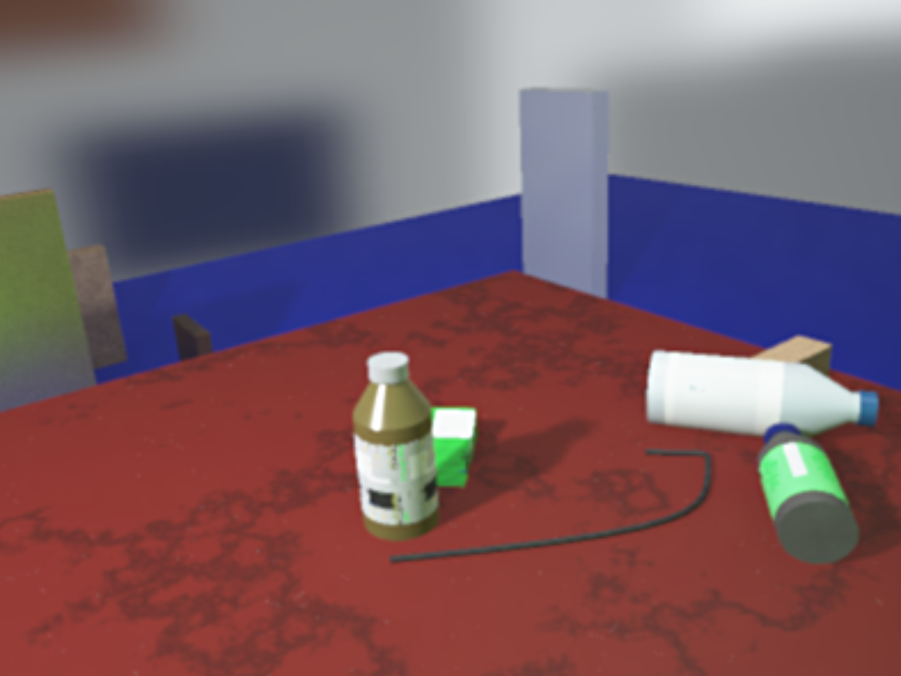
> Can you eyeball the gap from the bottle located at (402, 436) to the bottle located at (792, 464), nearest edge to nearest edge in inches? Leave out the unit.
9.7
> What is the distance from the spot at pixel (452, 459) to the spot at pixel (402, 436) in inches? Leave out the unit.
5.3
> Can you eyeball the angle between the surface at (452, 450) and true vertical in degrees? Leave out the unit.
71
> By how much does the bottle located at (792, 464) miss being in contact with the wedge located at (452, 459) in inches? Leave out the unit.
9.3
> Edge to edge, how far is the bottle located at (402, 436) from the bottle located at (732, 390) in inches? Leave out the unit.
8.8
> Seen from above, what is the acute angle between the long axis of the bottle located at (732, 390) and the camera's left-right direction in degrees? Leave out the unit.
20
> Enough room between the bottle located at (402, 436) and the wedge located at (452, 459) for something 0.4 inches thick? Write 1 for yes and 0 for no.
1
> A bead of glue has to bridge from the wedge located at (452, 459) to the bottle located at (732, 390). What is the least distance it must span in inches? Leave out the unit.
6.2
